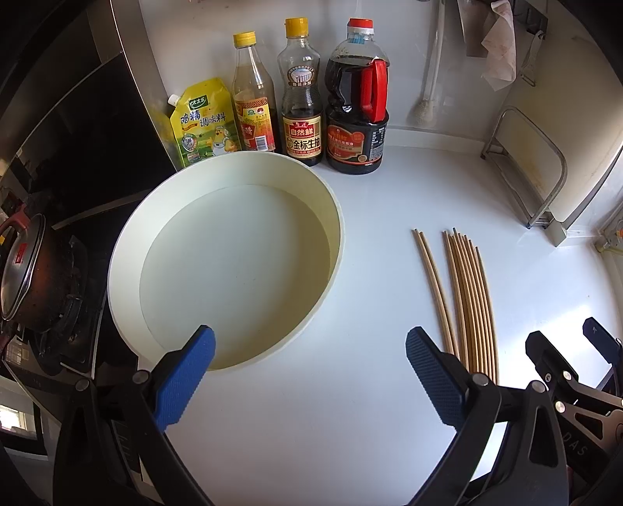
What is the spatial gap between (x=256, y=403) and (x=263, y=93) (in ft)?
1.313

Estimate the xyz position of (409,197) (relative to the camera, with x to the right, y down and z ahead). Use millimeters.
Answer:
(156, -100, 348)

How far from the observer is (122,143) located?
0.282 meters

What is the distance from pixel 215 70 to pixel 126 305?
14.98 inches

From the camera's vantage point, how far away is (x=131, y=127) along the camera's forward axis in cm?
26.3

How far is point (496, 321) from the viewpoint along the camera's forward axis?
0.240 meters

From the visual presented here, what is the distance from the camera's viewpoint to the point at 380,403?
0.687ft

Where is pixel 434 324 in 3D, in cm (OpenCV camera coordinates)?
(14.6, 7.5, 24.8)

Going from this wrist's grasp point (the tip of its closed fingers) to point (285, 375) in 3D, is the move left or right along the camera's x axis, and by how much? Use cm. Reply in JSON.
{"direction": "left", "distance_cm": 2.6}

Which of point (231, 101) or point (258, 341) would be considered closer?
point (258, 341)

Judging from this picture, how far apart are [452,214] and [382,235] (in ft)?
0.443

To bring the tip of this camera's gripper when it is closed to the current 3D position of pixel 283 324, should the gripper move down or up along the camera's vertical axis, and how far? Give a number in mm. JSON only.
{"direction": "down", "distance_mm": 29}

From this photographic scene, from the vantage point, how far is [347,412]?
0.208 meters

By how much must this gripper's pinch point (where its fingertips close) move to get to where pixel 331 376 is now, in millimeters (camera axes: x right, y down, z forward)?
(22, 86, 98)

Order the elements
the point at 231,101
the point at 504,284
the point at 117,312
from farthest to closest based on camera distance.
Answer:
the point at 231,101, the point at 504,284, the point at 117,312

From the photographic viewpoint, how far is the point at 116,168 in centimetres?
32.3

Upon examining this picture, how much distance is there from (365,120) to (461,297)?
0.273m

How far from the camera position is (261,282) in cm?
26.0

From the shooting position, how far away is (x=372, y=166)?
0.364 metres

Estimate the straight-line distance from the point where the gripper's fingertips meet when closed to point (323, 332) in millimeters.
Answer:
131

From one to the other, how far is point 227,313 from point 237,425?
0.413 ft

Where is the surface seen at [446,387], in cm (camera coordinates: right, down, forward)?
(4.9, 4.6, 6.8)

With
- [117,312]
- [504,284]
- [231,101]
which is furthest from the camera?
[231,101]

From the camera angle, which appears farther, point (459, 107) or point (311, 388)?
point (459, 107)

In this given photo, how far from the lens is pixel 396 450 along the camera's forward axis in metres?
0.180

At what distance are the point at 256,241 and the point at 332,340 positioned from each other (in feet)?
0.481
